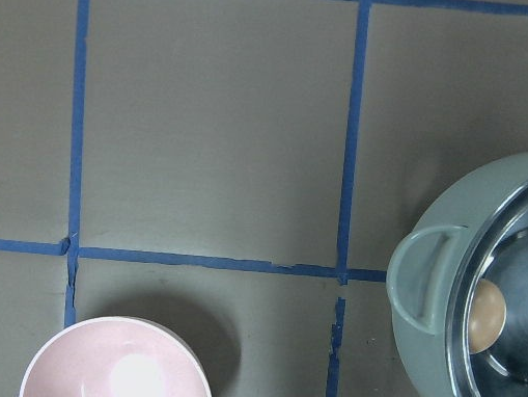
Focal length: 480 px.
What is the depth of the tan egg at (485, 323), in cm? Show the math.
Physical span ~ 5.1 cm
Endpoints: (480, 351), (494, 284)
Span in the image = sqrt((494 - 480)**2 + (351 - 284)**2) = 68 px
Distance = focal length * physical span / span in the image = 480 * 5.1 / 68 = 36.0 cm
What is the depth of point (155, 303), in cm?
43.2
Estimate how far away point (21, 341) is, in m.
0.44
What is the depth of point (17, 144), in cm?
42.2
